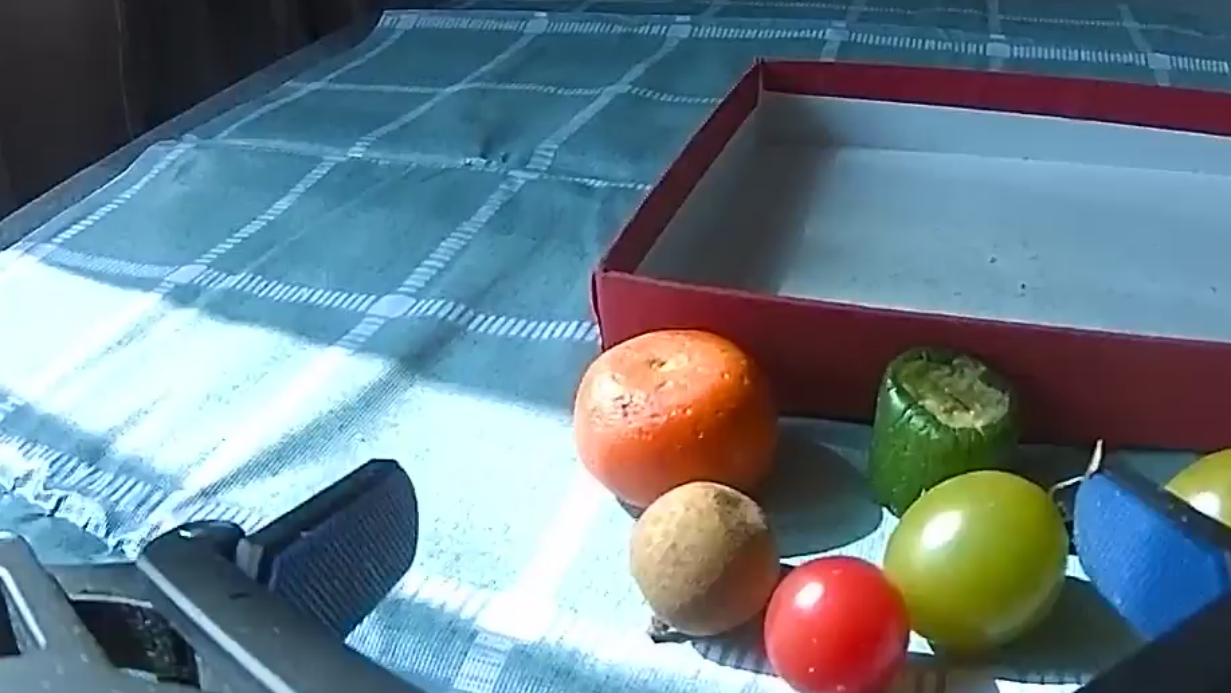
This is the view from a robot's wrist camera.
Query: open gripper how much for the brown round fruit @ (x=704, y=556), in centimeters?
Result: 2.7 centimeters
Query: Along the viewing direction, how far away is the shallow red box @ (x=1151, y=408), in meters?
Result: 0.220 meters
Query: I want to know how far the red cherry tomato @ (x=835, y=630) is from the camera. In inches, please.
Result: 6.2 inches
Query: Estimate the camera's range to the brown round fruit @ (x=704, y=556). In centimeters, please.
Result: 17.6 centimeters
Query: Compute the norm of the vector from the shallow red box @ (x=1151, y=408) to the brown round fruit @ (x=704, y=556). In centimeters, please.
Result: 11.3 centimeters
